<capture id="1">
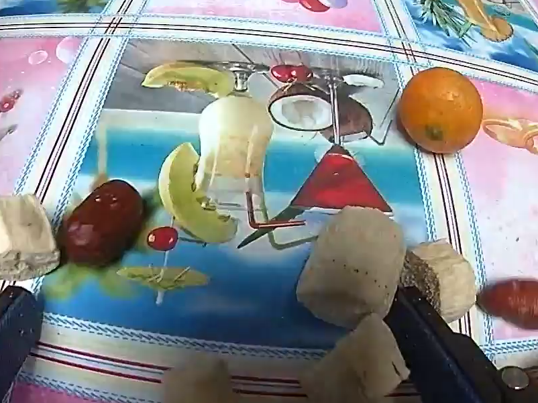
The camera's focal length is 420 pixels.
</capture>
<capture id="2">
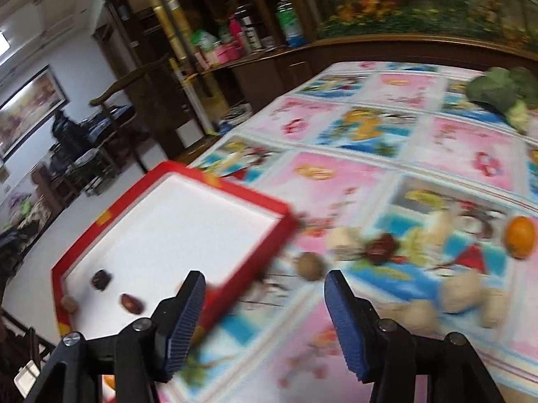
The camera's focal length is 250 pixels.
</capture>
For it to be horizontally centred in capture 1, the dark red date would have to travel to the right.
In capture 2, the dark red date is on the right.
